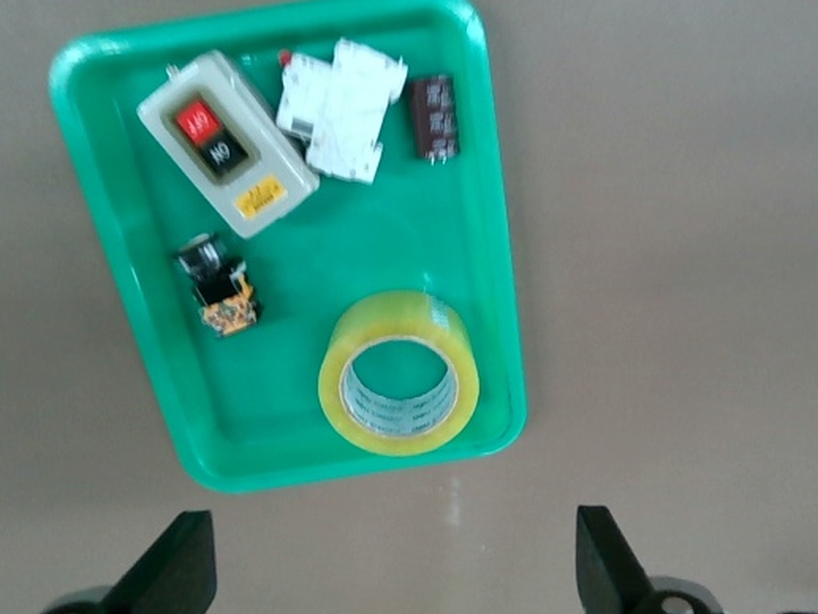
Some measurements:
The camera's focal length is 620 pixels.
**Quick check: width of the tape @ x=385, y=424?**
Around 10.7 cm.

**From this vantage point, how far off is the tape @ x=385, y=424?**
Around 44.7 cm.

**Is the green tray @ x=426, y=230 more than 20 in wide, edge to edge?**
Nope.

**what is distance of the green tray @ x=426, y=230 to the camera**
Around 43.3 cm.

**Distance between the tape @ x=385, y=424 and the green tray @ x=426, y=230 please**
Around 14.4 cm.

